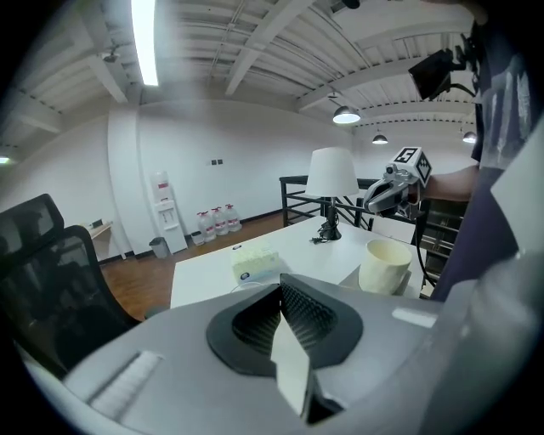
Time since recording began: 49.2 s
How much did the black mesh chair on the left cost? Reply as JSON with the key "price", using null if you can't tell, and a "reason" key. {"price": null, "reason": "The photo doesn't show what the chair cost."}
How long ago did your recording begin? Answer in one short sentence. My recording began 49.2 seconds ago.
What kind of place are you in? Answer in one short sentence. I'm in an indoor, office-like room with white walls and a wooden floor.
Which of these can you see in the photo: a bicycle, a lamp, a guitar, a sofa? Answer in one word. Lamp
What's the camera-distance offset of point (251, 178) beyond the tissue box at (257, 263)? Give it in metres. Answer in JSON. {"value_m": 2.27}
